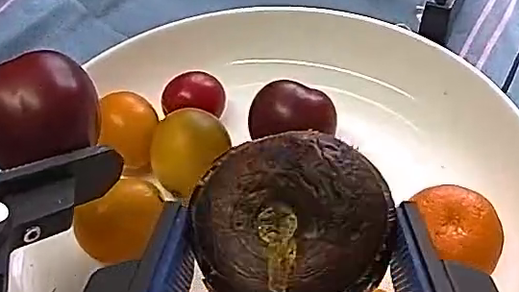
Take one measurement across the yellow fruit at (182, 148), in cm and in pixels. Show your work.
True size ≈ 3.7 cm
Edges: (157, 178), (212, 115)
Size in pixels = √((212 - 157)² + (178 - 115)²) = 84 px
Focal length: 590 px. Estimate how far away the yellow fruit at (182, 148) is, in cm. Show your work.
Depth = focal length · true size / size in pixels = 590 · 3.7 / 84 = 26.0 cm
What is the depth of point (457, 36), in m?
0.362
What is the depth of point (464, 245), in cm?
20.9
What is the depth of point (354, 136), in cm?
29.5
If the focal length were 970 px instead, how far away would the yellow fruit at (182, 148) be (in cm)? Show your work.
Depth = focal length · true size / size in pixels = 970 · 3.7 / 84 = 42.7 cm
